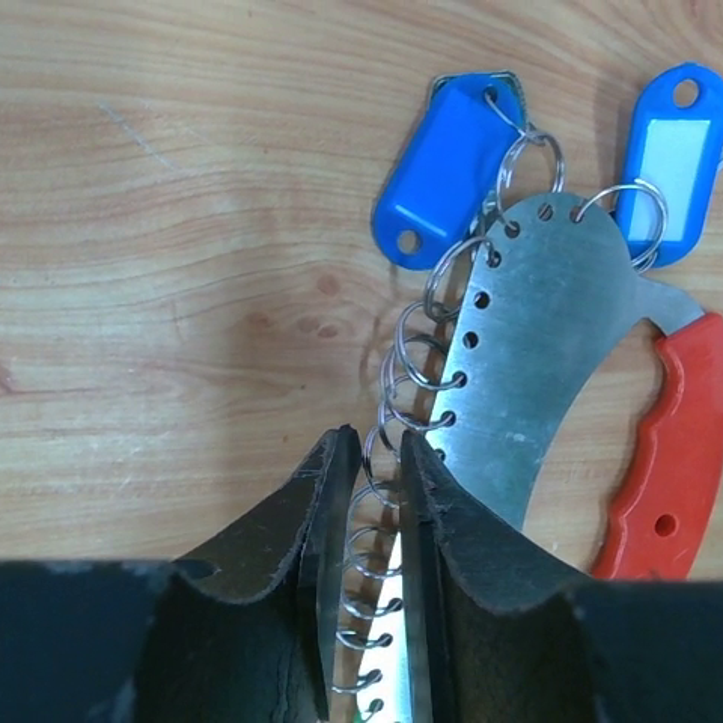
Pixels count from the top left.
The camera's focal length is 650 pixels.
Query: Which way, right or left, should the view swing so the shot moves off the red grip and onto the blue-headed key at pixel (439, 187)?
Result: left
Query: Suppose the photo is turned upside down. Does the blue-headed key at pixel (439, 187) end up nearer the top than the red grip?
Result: no
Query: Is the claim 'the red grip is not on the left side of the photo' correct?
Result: yes
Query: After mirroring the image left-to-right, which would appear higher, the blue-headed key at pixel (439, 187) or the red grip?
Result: the blue-headed key
